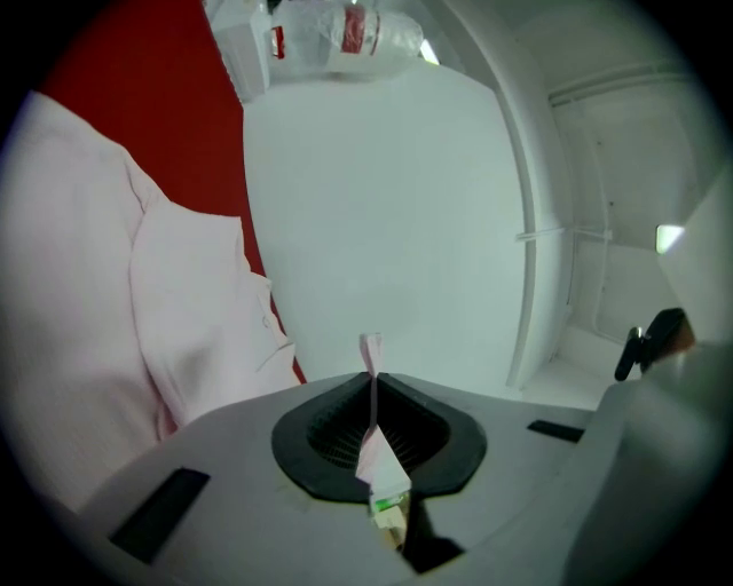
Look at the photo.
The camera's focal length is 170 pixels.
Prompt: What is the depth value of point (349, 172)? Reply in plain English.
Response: The depth of point (349, 172) is 48.2 centimetres.

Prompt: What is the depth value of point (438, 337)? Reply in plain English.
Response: The depth of point (438, 337) is 73.6 centimetres.

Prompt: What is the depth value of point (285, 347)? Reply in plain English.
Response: The depth of point (285, 347) is 41.6 centimetres.

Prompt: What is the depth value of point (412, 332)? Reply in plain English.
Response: The depth of point (412, 332) is 68.1 centimetres.

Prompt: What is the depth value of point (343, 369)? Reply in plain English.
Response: The depth of point (343, 369) is 61.4 centimetres.

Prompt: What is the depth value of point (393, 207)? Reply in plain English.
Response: The depth of point (393, 207) is 55.1 centimetres.

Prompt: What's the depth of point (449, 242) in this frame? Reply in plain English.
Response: The estimated depth of point (449, 242) from the camera is 65.1 centimetres.

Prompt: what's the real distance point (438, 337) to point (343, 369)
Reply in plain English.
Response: The vector from point (438, 337) to point (343, 369) has a length of 43.4 centimetres.

